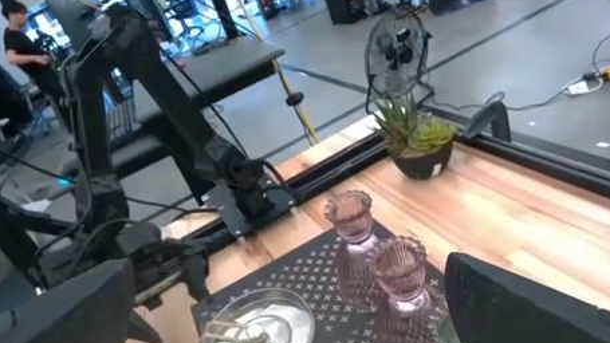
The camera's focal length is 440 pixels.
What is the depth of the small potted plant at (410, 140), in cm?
71.2
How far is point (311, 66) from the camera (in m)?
4.47
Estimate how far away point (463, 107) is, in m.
2.60
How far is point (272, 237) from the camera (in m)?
0.75
